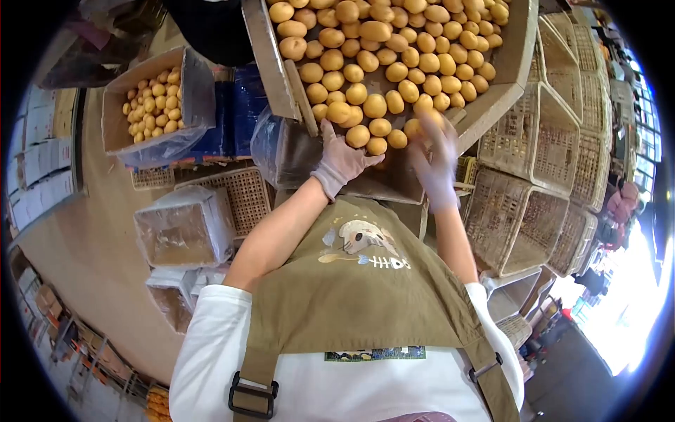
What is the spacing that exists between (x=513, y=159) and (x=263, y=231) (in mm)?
771

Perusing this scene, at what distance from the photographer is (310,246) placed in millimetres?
352

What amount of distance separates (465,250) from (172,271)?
3.864 ft

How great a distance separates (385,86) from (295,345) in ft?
1.606

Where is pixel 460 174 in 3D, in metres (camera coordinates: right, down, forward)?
(0.530, -0.161, 0.829)

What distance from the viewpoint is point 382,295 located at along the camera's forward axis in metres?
0.184

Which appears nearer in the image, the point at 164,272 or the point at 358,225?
the point at 358,225

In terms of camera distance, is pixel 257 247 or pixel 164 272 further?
pixel 164 272

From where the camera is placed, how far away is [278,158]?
1.599 ft

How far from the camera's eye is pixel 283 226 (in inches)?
13.46

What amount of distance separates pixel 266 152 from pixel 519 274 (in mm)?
1068

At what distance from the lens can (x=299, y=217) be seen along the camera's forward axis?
35.8 cm

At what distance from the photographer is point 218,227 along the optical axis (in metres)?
0.785

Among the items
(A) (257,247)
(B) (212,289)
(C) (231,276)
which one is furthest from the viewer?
(A) (257,247)

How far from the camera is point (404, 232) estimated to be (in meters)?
0.358

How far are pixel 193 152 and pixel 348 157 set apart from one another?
0.687 metres

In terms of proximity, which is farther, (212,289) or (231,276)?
(231,276)

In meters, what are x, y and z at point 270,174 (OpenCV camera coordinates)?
(-0.179, -0.096, 0.547)

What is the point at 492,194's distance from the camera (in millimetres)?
685

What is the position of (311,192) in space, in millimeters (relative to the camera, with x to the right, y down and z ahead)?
(-46, -33, 371)

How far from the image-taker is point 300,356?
0.515 ft

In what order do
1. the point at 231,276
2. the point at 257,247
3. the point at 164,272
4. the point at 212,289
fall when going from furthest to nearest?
the point at 164,272
the point at 257,247
the point at 231,276
the point at 212,289

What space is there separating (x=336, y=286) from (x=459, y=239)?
0.853 ft
